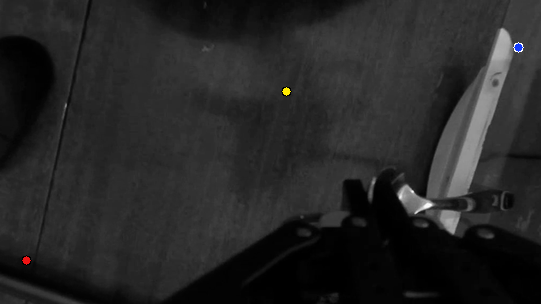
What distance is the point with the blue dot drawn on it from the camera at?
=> 12.6 in.
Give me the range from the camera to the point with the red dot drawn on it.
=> 12.8 in.
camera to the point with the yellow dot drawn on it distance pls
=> 12.5 in.
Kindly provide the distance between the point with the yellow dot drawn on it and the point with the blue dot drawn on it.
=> 7.8 in.
